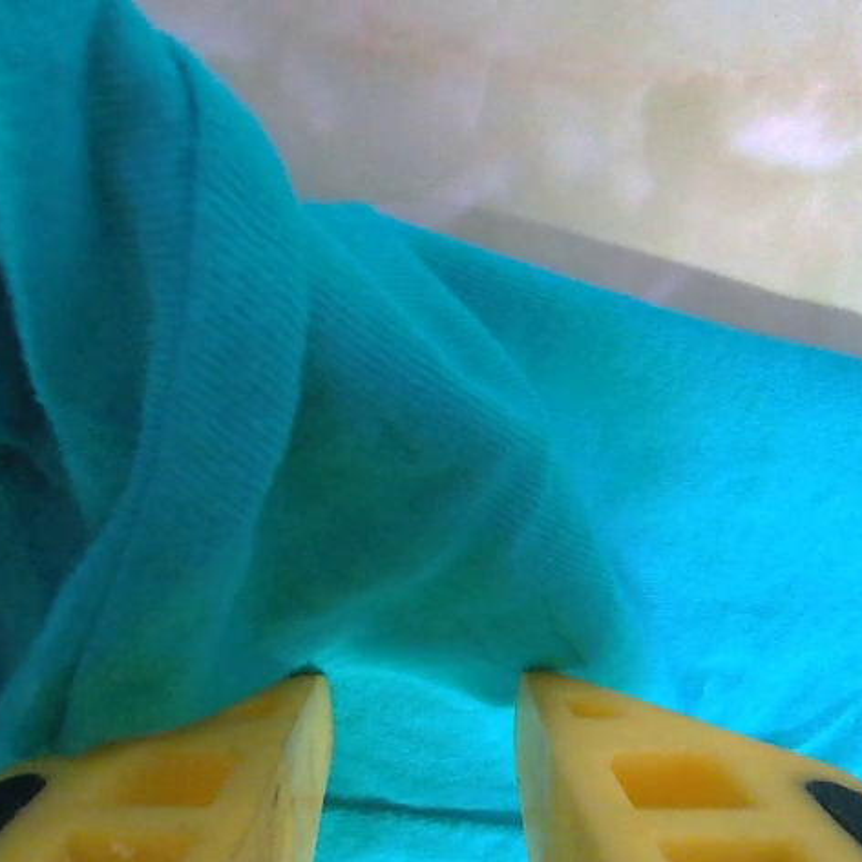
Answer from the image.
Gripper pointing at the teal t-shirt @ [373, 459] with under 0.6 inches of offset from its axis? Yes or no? no
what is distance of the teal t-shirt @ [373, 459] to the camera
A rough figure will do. 3 inches, roughly.
